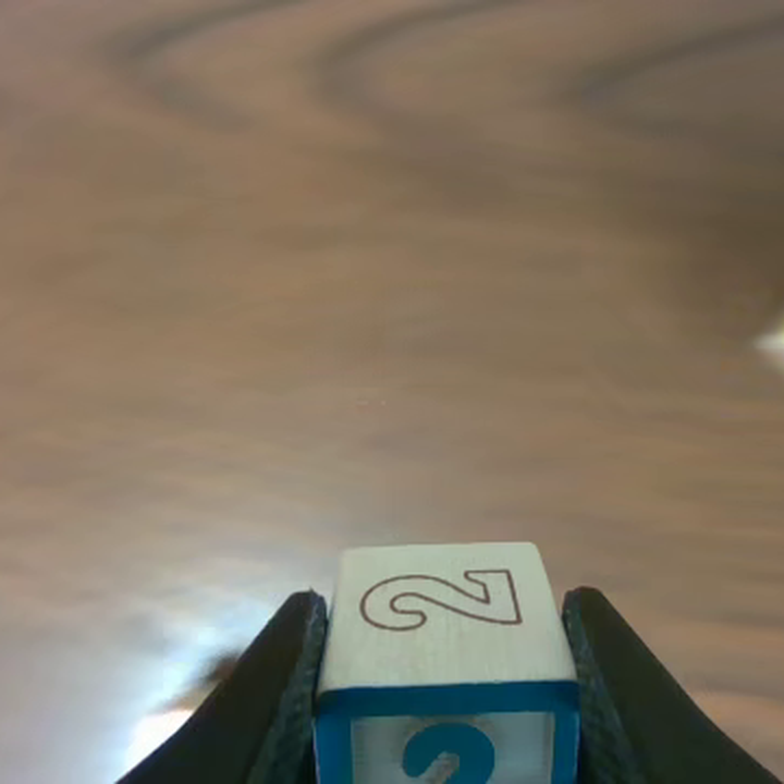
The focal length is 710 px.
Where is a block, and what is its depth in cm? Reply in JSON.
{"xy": [449, 678], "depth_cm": 7.8}
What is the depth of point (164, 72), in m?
0.299
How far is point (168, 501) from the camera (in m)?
0.285
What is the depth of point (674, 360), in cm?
26.9
